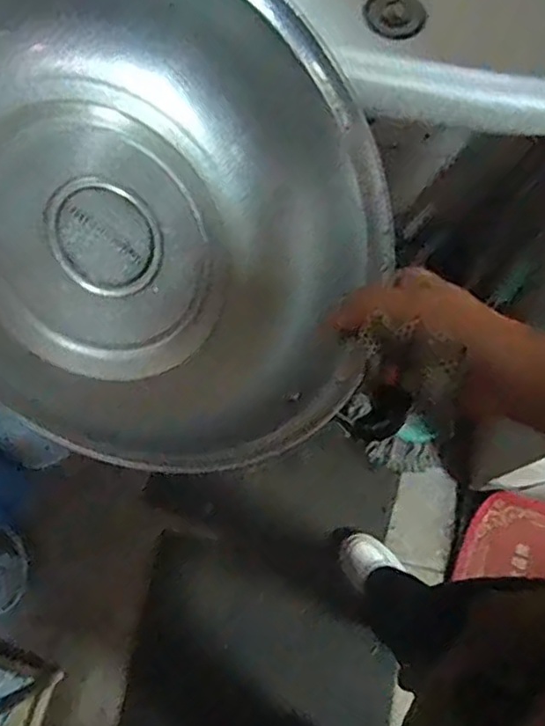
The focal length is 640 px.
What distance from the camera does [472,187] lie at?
1264mm

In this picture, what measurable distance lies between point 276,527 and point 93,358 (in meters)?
0.970

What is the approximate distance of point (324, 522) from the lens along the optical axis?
1.250 metres

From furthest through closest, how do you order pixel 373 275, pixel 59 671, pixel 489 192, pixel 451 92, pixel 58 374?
pixel 489 192, pixel 59 671, pixel 451 92, pixel 373 275, pixel 58 374

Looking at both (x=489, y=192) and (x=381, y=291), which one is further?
(x=489, y=192)

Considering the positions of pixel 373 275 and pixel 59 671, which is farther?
pixel 59 671

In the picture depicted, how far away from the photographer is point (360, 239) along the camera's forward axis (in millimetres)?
377

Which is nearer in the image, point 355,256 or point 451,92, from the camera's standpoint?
point 355,256

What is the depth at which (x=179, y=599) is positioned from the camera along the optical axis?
123.2 cm

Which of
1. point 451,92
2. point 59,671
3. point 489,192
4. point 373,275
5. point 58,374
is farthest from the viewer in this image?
point 489,192

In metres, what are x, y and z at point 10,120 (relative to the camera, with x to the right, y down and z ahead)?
(-0.137, -0.127, 0.331)

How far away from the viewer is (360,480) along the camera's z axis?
1289mm

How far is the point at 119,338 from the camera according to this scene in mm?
354

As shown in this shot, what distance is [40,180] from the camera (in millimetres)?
341

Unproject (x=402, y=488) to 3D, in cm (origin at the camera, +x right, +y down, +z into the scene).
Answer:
(25.6, 25.3, 129.6)

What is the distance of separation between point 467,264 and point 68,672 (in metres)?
1.130

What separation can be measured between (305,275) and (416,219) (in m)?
1.047

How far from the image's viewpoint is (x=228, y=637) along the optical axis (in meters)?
1.231

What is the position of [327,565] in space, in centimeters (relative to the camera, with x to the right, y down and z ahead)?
(10.4, 39.4, 124.0)

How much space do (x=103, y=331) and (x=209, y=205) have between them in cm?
10.9

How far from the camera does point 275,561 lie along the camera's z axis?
1.246m

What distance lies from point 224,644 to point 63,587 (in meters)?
0.333

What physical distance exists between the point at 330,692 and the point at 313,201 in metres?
1.093
